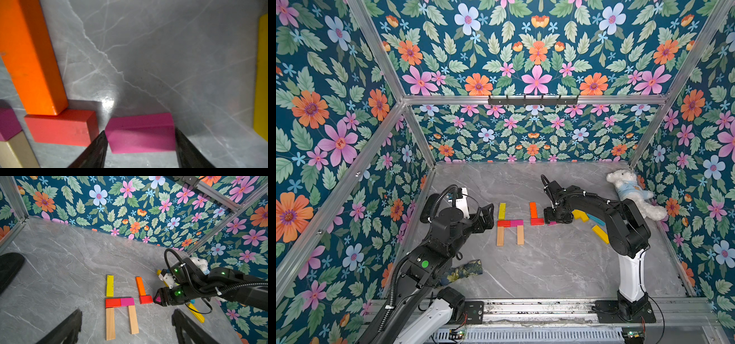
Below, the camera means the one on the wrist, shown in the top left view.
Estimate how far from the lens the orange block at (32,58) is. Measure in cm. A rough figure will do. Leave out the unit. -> 7
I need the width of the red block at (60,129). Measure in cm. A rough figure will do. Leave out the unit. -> 3
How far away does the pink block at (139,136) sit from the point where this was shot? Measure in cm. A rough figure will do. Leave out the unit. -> 8
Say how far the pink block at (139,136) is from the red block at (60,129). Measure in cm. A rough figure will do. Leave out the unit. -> 7
